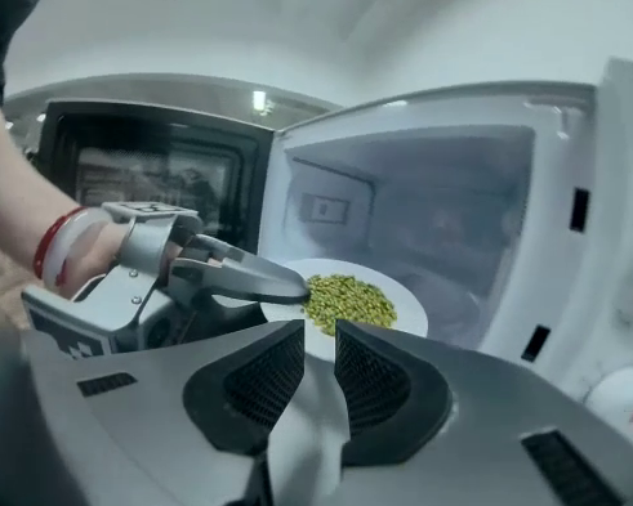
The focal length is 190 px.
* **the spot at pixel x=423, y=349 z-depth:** 3 inches.
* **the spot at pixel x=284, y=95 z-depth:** 73 inches.
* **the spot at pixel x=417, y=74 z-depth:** 45 inches.
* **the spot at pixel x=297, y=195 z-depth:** 13 inches.
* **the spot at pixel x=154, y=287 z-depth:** 4 inches.
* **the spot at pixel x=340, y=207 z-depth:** 16 inches.
